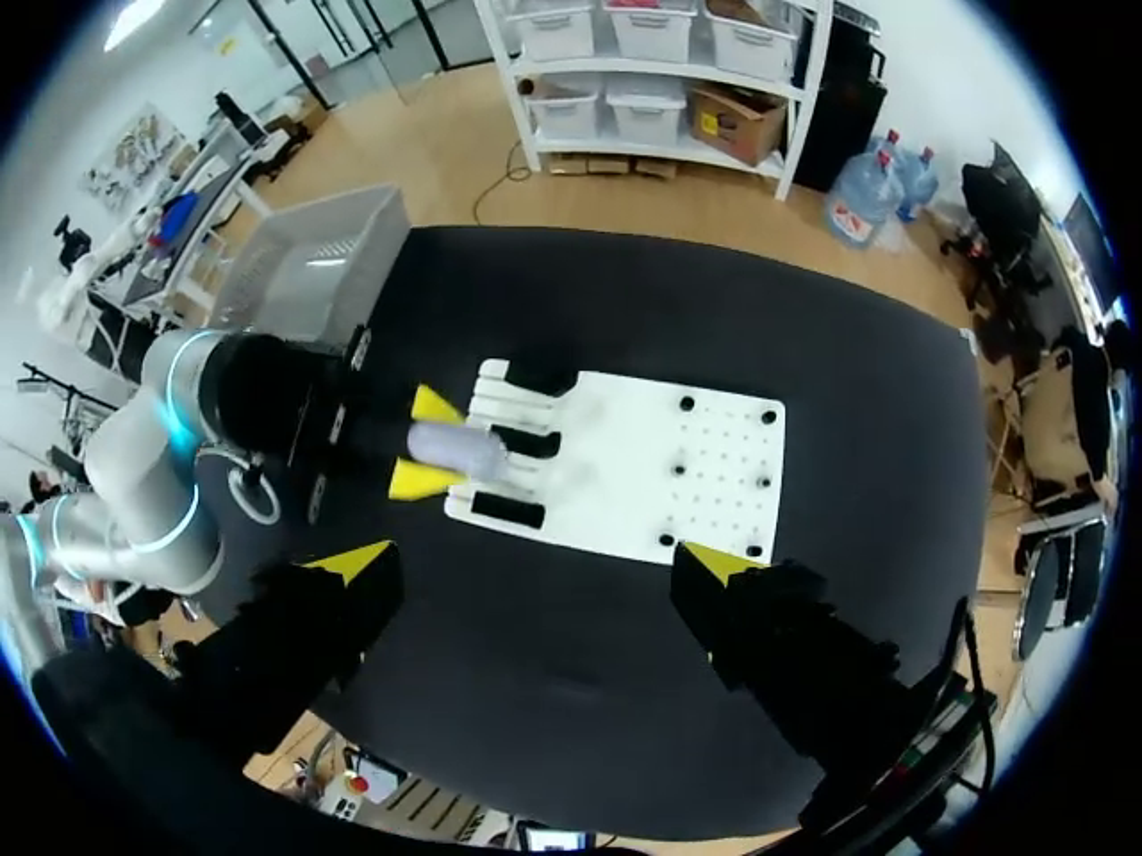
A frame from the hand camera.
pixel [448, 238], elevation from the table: 0 inches
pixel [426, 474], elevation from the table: 6 inches
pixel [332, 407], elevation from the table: 6 inches
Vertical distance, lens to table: 13 inches
